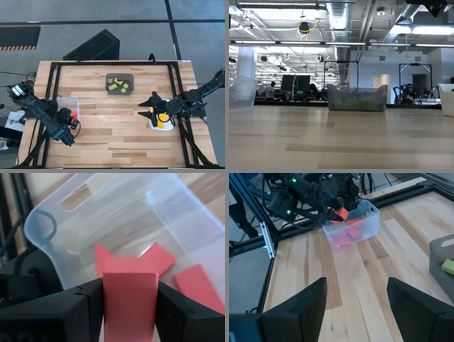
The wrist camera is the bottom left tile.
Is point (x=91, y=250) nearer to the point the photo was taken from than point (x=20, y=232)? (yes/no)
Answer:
yes
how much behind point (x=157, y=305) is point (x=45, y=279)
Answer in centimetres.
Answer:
Relative to point (x=157, y=305), point (x=45, y=279) is further back by 10.4cm.
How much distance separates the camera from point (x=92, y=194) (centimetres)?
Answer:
Point (x=92, y=194) appears at a camera distance of 22.9cm.
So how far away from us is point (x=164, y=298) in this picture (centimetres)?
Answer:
In this image, the depth of point (x=164, y=298) is roughly 7.8cm.
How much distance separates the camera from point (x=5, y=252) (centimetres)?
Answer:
In this image, the depth of point (x=5, y=252) is roughly 23.1cm.
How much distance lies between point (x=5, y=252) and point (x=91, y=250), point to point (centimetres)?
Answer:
Straight-line distance, point (x=5, y=252) to point (x=91, y=250): 13.6cm.
